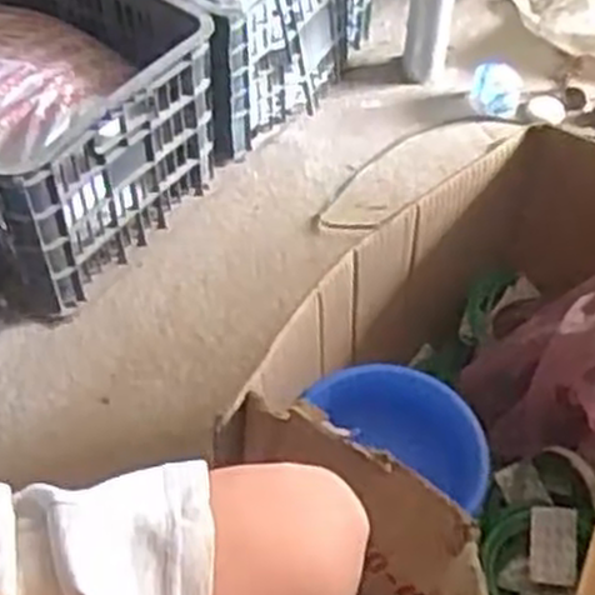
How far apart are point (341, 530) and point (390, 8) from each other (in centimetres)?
126.8

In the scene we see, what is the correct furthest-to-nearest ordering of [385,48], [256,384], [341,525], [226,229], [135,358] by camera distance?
[385,48], [226,229], [135,358], [256,384], [341,525]

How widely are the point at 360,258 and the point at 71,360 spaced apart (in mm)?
492

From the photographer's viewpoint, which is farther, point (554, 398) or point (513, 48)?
point (513, 48)

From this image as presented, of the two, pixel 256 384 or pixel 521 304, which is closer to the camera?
pixel 256 384

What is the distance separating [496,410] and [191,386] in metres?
0.37

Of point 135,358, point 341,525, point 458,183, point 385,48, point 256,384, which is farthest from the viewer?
point 385,48

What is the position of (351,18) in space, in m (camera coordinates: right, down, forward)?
(0.083, -0.427, 1.495)

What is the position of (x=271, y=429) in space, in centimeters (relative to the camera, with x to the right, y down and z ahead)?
(-2.0, 10.2, 76.6)

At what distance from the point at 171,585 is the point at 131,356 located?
2.464ft

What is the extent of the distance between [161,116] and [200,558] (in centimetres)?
81.2

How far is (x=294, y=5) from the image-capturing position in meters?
1.32

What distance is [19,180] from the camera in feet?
3.49

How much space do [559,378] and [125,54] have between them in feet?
2.41

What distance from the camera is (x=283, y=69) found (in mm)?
1395

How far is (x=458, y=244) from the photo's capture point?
39.55 inches

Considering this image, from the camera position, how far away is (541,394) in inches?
37.71

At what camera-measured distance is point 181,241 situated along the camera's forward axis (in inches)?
52.75

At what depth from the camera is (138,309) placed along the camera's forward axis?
1.27 metres

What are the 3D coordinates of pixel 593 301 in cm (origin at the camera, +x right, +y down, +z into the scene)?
(26.1, 0.3, 89.6)

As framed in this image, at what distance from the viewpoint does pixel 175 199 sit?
4.417 ft

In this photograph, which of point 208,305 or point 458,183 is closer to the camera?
point 458,183

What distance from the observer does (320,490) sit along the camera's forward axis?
1.823ft
